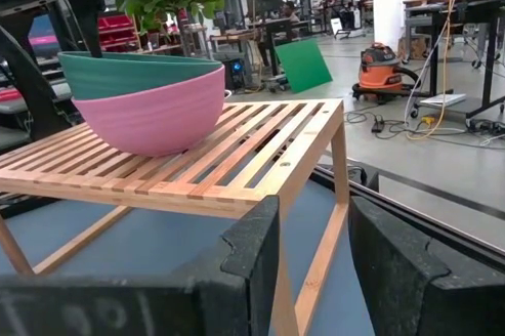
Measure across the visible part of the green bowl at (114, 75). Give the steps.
Actual size ≈ 12.9 cm
Opposite edges: (65, 76), (200, 76)
Size in pixels = 200 − 65 = 135 px
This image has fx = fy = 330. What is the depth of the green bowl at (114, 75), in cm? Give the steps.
Depth = focal length × actual size ÷ size in pixels = 330 × 12.9 ÷ 135 = 31.5 cm
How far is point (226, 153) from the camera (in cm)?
33.3
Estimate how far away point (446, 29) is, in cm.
264.0
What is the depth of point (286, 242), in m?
0.46
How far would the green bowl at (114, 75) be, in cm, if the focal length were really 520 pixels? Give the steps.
Depth = focal length × actual size ÷ size in pixels = 520 × 12.9 ÷ 135 = 49.7 cm
